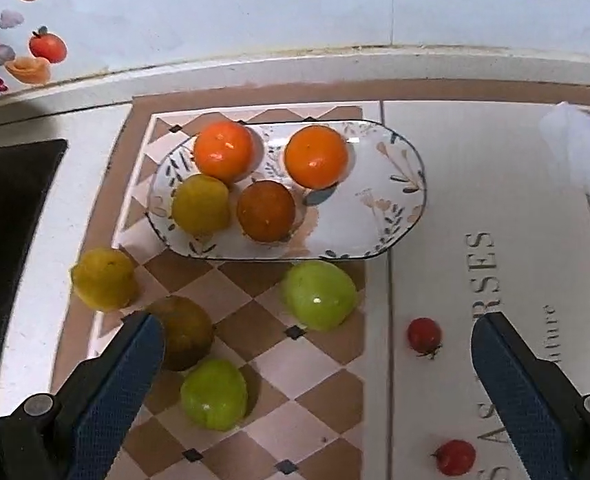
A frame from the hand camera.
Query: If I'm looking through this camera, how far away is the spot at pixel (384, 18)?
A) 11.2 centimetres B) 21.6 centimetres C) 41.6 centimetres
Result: C
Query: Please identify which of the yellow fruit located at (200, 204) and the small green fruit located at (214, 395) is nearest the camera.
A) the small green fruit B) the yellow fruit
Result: A
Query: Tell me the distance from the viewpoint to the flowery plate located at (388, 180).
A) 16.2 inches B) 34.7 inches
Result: A
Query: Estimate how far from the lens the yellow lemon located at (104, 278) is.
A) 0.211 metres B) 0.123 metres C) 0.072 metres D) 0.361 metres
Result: D
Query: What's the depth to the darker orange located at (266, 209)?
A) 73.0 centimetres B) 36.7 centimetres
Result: B
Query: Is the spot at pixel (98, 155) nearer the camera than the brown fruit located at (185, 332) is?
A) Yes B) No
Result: B
